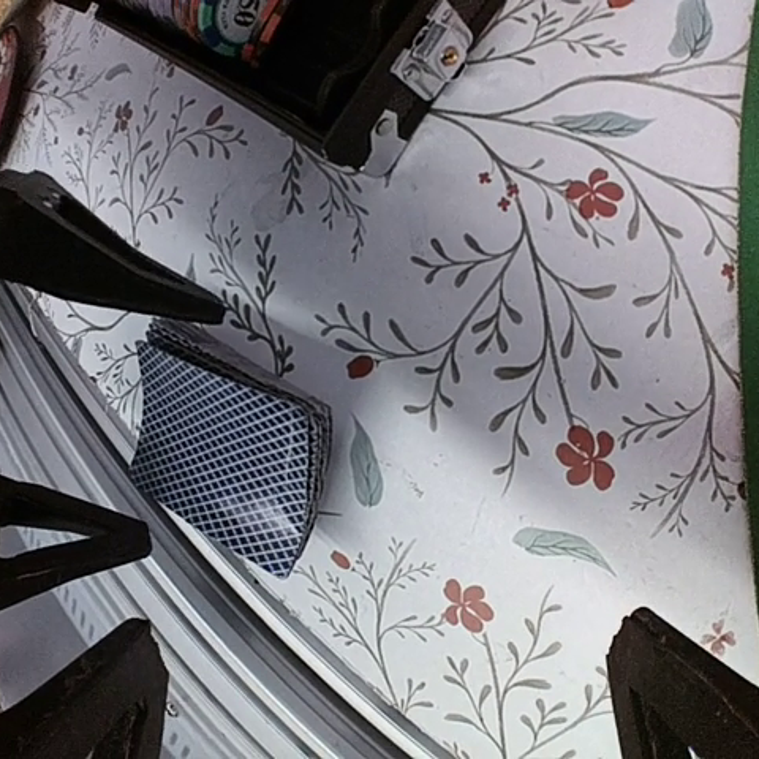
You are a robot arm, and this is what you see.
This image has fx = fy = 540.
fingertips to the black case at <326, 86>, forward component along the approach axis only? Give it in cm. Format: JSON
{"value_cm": 9}
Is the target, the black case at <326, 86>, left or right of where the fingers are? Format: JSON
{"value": "left"}
